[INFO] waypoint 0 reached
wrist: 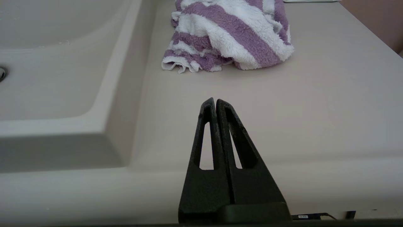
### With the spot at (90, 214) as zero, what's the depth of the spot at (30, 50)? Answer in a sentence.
Along the optical axis, the spot at (30, 50) is offset behind the spot at (90, 214) by 21.9 cm.

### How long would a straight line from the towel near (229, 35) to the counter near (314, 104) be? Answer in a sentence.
A string stretched from the towel near (229, 35) to the counter near (314, 104) would measure 13.4 cm.

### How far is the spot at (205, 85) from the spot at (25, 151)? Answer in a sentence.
Measured in 3D, the distance from the spot at (205, 85) to the spot at (25, 151) is 19.5 cm.

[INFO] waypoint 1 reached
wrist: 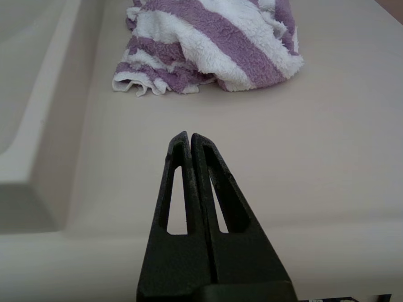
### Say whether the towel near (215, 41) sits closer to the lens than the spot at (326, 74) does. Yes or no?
yes

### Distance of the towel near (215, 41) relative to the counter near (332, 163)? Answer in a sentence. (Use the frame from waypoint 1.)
The direct distance between the counter near (332, 163) and the towel near (215, 41) works out to 13.7 cm.

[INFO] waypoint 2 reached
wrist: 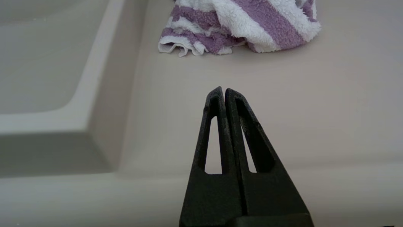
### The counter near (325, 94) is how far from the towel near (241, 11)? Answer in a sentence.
The direct distance between the towel near (241, 11) and the counter near (325, 94) works out to 11.7 cm.

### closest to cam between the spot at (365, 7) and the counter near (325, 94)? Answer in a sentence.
Of the spot at (365, 7) and the counter near (325, 94), the lower depth value goes to the counter near (325, 94).

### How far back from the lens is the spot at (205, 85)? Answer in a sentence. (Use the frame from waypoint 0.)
The spot at (205, 85) is at a depth of 26.8 cm.

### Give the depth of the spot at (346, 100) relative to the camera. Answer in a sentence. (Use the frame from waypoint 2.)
The estimated depth of the spot at (346, 100) from the camera is 23.7 cm.

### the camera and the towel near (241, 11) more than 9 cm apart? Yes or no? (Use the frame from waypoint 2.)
yes

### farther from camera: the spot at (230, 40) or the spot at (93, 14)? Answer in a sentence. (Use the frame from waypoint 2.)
Of the two, the spot at (230, 40) and the spot at (93, 14), the farther is the spot at (93, 14).

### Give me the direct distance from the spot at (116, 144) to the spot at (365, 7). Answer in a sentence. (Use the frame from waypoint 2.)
Going straight from the spot at (116, 144) to the spot at (365, 7) covers 37.0 cm.

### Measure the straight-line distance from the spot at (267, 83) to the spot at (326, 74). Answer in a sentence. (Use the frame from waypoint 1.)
A string stretched from the spot at (267, 83) to the spot at (326, 74) would measure 8.2 cm.

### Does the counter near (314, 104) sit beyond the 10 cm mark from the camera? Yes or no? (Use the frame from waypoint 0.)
yes

